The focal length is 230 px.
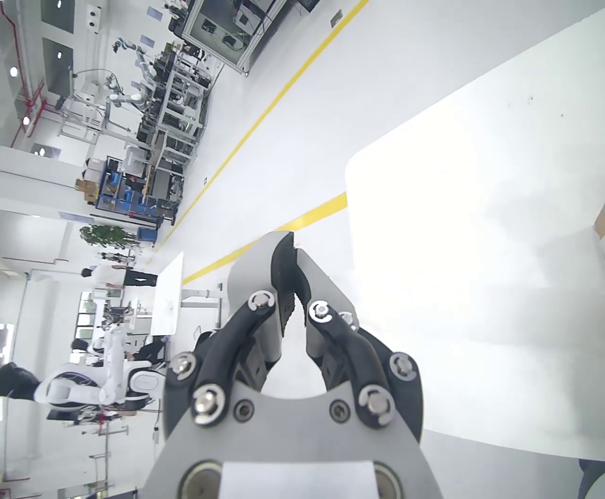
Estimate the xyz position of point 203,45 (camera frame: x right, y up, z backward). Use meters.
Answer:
(-1.115, 2.532, -2.611)

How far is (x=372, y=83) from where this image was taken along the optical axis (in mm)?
1353

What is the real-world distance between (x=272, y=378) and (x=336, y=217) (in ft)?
4.05

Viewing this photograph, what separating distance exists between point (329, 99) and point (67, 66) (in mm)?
6785

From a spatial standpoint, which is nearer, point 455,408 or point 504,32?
point 455,408

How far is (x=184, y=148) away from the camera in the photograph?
4512mm

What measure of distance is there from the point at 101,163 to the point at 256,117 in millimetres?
4819

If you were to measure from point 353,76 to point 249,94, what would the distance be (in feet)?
5.82

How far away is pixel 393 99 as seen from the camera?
1229mm

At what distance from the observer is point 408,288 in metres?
0.42

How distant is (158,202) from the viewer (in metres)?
4.66

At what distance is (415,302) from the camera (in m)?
0.41

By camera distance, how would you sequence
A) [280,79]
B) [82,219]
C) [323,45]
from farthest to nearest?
[82,219] → [280,79] → [323,45]

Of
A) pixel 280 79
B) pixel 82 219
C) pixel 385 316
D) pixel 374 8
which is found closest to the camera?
pixel 385 316

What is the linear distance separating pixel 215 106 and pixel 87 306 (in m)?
5.51

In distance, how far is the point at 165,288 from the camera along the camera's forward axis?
1868mm

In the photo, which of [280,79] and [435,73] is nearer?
[435,73]

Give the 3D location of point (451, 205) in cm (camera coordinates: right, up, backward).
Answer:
(27.8, 8.2, -39.1)

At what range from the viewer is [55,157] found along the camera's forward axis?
5023 millimetres

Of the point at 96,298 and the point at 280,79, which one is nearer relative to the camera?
the point at 280,79

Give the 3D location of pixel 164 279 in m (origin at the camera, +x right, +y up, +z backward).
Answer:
(-1.141, -0.237, -1.955)

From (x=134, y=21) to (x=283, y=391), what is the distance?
274.39 inches

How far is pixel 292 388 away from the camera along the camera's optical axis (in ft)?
4.83
